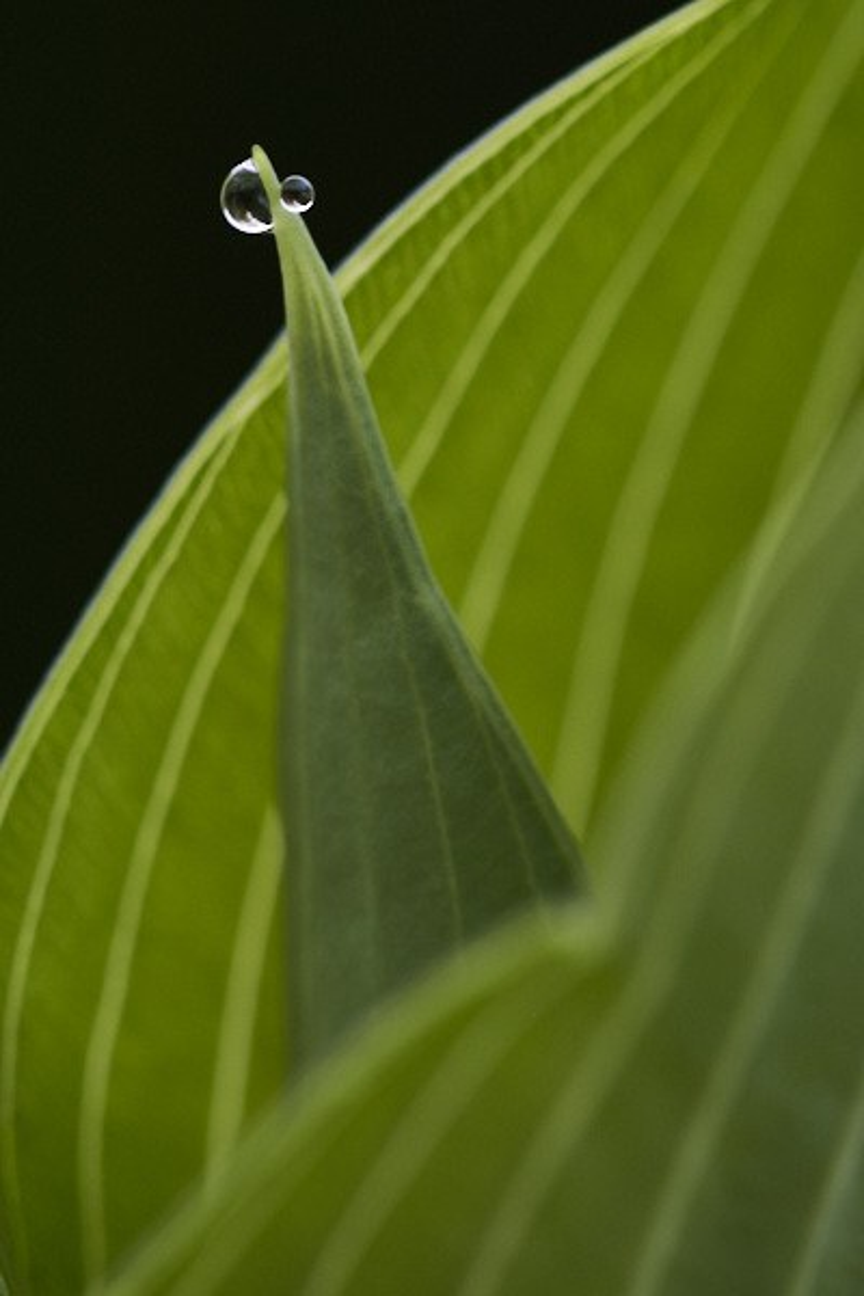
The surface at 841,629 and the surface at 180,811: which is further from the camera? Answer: the surface at 180,811
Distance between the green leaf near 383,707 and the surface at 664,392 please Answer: 3.3 cm
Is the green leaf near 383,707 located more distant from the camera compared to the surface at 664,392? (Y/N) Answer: N
